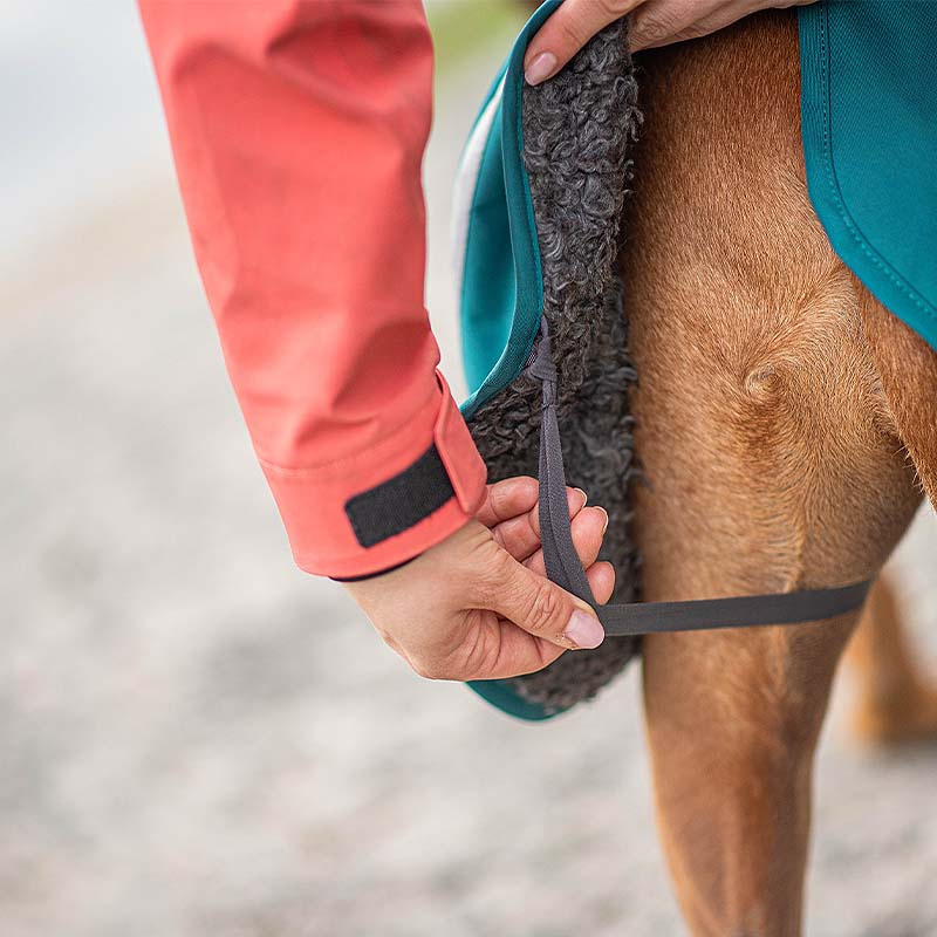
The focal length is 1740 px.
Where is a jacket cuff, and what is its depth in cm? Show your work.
Location: (383, 496)
Opposite edges: (289, 545), (474, 449)
Size in the image = √((474 − 289)² + (545 − 449)²) = 208 px
Actual size ≈ 11.0 cm
Distance = focal length × actual size ÷ size in the image = 1740 × 11.0 ÷ 208 = 92.0 cm
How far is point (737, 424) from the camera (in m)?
1.052
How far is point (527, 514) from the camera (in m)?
1.040
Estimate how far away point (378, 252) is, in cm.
88.1
